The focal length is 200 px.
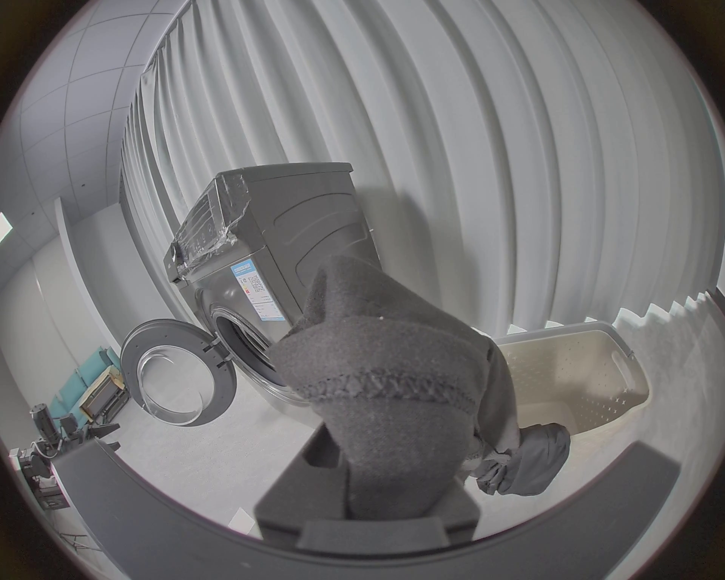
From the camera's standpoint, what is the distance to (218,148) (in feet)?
2.527

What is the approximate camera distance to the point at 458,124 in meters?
0.466

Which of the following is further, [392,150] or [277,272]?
[392,150]

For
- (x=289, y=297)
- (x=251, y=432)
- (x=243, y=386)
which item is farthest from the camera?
(x=243, y=386)

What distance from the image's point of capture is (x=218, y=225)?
0.231 meters

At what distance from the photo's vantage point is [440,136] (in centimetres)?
53.9

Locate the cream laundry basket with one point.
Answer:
[575,377]

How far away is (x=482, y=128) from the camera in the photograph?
414 mm

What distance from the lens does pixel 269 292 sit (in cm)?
27.7

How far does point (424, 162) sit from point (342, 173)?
0.926ft

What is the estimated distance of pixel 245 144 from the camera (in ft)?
2.454

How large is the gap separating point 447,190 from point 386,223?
10.01 inches

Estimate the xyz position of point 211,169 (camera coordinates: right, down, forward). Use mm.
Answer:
(-883, -694, 842)

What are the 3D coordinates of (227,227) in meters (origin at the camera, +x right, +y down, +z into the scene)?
(-0.184, -0.083, 0.224)

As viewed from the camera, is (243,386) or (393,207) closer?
(393,207)

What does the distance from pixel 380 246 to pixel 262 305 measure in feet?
1.752

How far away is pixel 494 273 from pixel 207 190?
84.6 cm

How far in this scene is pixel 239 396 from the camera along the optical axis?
1.003 meters
